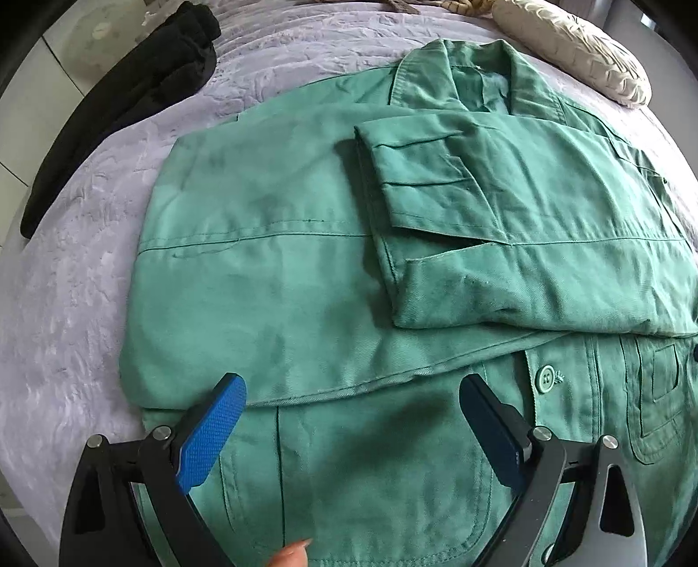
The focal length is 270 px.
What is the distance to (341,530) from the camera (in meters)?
0.102

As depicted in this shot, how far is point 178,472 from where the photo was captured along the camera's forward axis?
5.0cm

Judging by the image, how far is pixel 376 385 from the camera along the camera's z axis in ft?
0.419

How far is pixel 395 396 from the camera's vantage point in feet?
0.426

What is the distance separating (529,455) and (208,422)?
4.23 inches

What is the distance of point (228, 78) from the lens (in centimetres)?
24.3

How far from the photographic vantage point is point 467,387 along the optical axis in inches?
4.07

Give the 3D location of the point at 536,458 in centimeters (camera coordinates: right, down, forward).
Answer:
(5.6, 5.1, 5.3)

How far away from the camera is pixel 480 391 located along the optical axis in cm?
9.4

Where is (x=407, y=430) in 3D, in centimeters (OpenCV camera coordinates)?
(3.0, 7.5, 12.3)

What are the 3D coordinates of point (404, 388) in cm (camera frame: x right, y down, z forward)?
(2.8, 5.4, 13.1)

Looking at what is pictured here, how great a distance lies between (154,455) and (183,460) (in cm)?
1.0

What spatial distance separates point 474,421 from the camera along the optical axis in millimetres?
94

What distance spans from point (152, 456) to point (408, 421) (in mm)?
117

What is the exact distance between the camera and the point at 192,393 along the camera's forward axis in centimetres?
12.8
